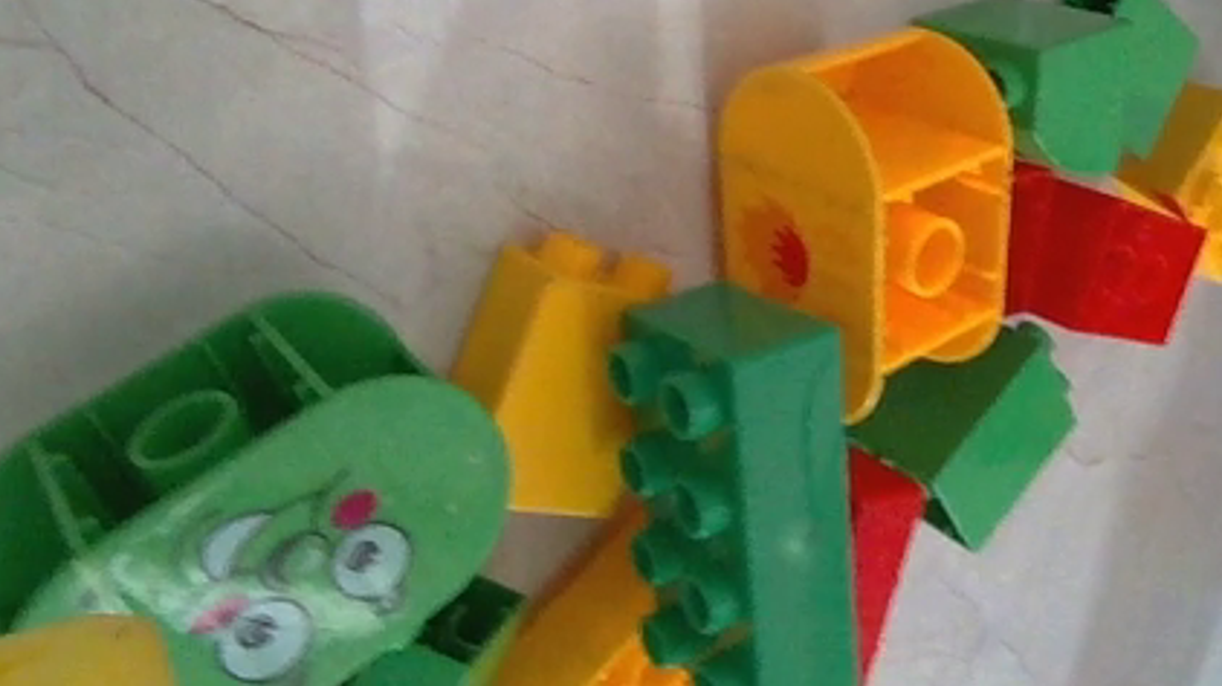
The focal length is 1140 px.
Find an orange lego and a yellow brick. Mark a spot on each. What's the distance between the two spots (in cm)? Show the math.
Orange lego: at (867, 154), depth ≈ 16.7 cm
Yellow brick: at (545, 325), depth ≈ 17.1 cm
Difference in the image plane ≈ 5.4 cm
Depth difference = 17.1 - 16.7 = 0.4 cm
Straight-line distance = √(difference in the image plane² + depth difference²) = √(5.4² + 0.4²) = 5.4 cm
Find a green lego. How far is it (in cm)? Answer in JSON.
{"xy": [731, 377], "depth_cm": 15.5}
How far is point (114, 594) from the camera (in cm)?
12.4
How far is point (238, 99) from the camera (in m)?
0.147
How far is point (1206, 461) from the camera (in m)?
0.391
